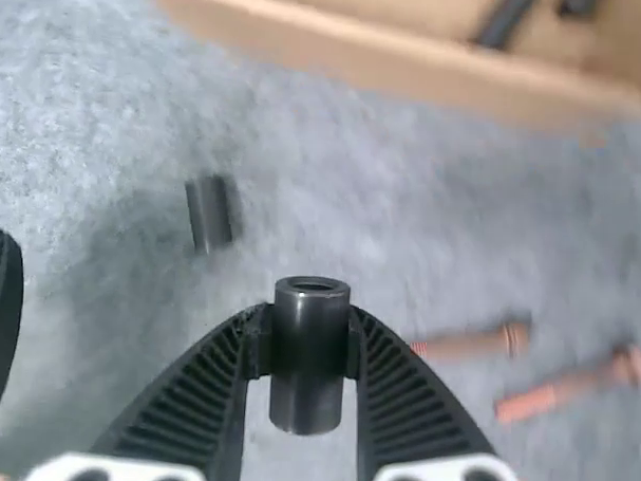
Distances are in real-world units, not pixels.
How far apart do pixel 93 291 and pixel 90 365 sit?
0.129 feet

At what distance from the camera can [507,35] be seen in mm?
211

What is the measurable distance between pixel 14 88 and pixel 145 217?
0.09 meters

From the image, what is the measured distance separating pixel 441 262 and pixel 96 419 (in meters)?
0.20

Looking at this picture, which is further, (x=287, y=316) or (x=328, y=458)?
(x=328, y=458)

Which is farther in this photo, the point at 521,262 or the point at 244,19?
the point at 521,262

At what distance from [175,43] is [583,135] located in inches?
7.98

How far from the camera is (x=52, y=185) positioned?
0.807 ft

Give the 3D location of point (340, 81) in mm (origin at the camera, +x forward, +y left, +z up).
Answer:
(232, -10, 77)

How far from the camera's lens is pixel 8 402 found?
258mm

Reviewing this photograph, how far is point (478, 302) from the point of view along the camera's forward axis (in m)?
0.24

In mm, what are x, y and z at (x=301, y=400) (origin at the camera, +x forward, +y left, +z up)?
(120, 5, -40)

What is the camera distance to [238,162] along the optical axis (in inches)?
9.39

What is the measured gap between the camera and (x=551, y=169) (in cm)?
22.9

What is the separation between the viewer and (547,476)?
24.3 centimetres

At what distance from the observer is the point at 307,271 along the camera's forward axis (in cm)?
24.1

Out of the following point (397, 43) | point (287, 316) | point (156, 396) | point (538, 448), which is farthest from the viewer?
point (538, 448)
